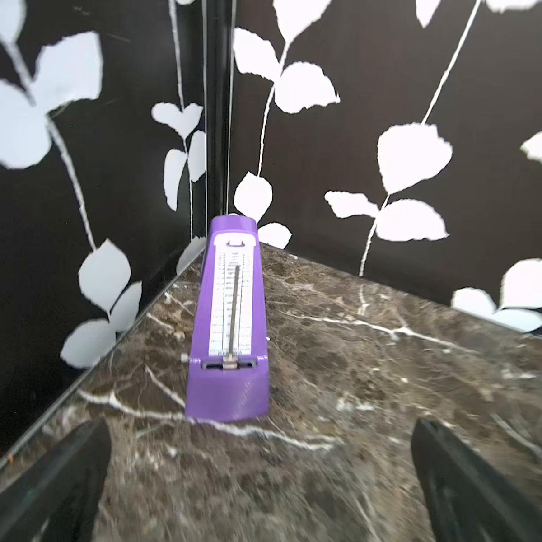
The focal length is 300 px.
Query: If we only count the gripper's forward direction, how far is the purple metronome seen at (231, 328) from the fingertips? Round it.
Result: About 7 inches, forward only.
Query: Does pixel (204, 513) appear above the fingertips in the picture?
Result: No.
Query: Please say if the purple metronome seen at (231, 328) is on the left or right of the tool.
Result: From what I can see, left.
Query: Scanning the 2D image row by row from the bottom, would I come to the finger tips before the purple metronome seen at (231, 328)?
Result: Yes.
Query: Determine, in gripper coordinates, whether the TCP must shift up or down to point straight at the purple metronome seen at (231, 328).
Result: It's down in the gripper's frame.
